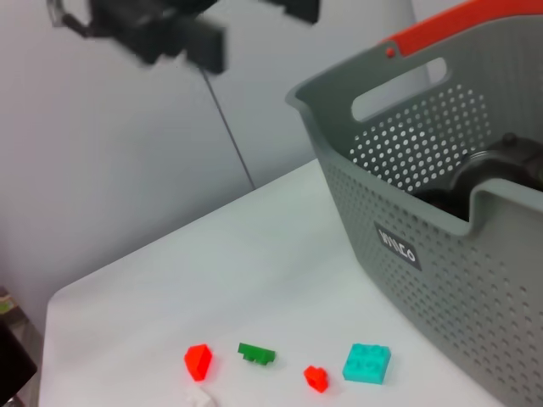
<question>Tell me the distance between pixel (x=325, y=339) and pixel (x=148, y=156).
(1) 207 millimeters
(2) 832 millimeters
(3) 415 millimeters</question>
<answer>(3) 415 millimeters</answer>
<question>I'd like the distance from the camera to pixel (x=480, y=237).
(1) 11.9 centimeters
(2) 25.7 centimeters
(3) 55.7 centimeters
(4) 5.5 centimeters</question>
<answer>(2) 25.7 centimeters</answer>
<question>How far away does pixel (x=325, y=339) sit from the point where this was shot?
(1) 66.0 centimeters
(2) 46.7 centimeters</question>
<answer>(2) 46.7 centimeters</answer>
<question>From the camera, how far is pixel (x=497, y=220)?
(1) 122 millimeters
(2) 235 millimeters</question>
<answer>(2) 235 millimeters</answer>
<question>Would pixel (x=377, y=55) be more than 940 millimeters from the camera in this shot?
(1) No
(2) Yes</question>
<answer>(1) No</answer>
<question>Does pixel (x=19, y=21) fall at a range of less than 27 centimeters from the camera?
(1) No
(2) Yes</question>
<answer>(1) No</answer>
